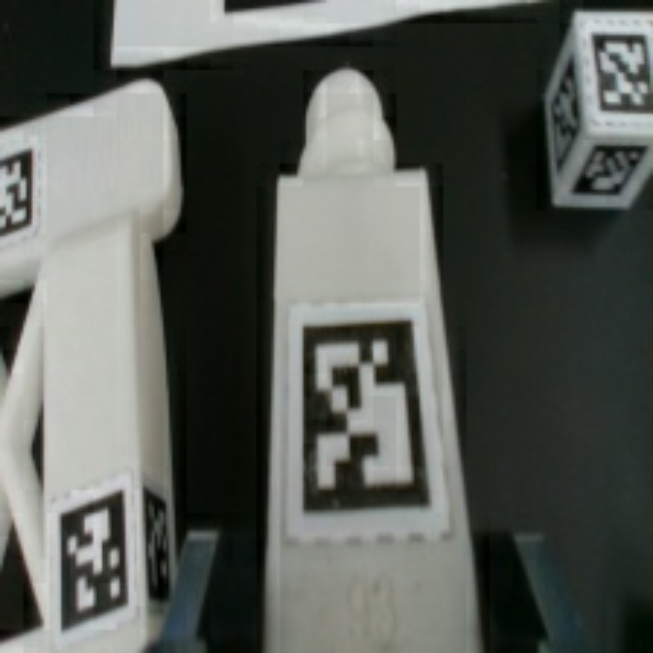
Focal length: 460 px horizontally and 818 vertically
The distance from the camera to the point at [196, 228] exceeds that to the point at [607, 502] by 1.0in.
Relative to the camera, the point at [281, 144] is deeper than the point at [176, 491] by 1.1in.
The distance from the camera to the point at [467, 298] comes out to 7.2in.
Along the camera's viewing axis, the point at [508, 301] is 7.2in out.
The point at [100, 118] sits 7.1in from the camera.
